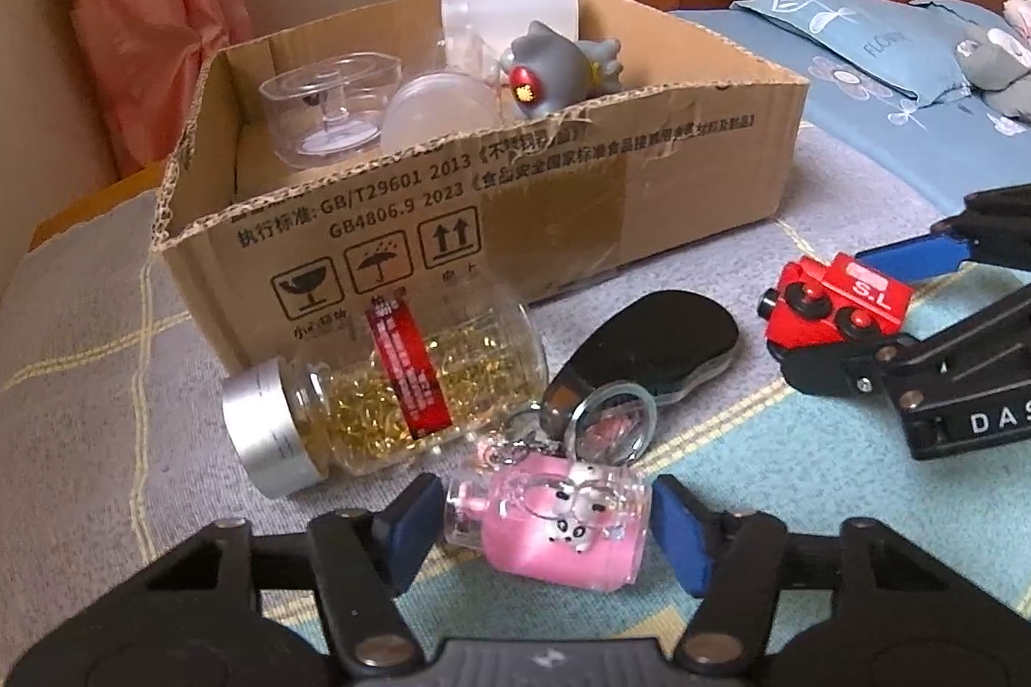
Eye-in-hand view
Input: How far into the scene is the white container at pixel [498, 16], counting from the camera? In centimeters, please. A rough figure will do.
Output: 29 centimeters
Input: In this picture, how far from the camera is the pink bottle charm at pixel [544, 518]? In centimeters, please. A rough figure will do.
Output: 13 centimeters
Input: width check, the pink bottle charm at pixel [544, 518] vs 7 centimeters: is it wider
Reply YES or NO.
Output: NO
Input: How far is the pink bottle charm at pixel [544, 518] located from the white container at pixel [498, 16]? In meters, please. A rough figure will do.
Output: 0.29 meters
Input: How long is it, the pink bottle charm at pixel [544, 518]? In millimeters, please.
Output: 48 millimeters
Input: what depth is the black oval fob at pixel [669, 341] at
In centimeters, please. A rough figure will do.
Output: 18 centimeters
